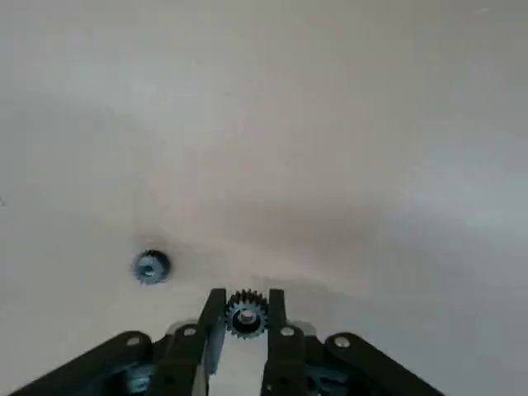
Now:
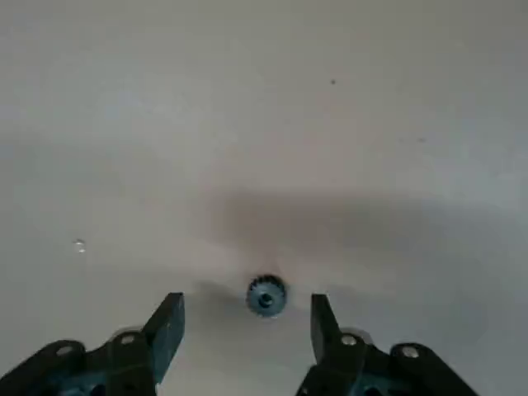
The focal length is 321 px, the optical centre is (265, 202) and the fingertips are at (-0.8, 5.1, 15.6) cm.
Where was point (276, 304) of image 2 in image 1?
[157, 275]
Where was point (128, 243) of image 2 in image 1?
[42, 207]
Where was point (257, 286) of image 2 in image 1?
[143, 259]
